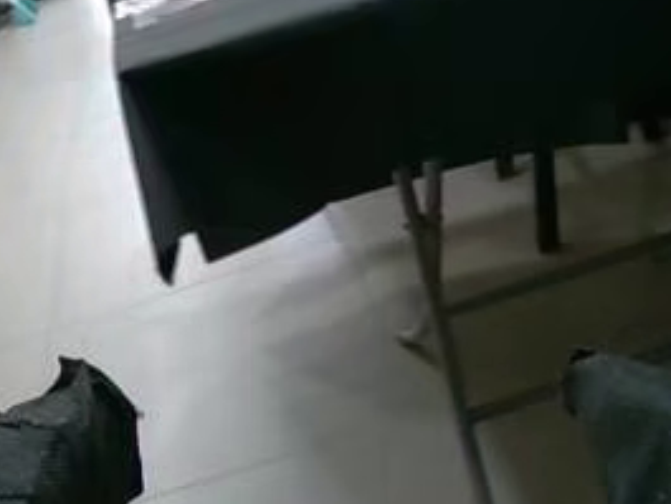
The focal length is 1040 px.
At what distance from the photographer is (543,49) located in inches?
25.22

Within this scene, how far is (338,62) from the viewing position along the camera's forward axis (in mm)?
623

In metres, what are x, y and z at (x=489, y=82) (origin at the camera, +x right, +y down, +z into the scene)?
(0.094, -0.103, 0.642)

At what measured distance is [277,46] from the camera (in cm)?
61.6

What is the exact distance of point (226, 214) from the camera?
630 millimetres

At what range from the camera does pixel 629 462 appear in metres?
0.09

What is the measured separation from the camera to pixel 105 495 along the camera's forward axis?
3.59 inches

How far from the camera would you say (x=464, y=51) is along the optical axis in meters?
0.63

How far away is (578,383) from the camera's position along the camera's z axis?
0.11 m

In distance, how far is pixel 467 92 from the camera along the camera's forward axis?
641 mm

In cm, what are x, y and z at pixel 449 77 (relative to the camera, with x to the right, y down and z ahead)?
(6.9, -10.5, 63.7)
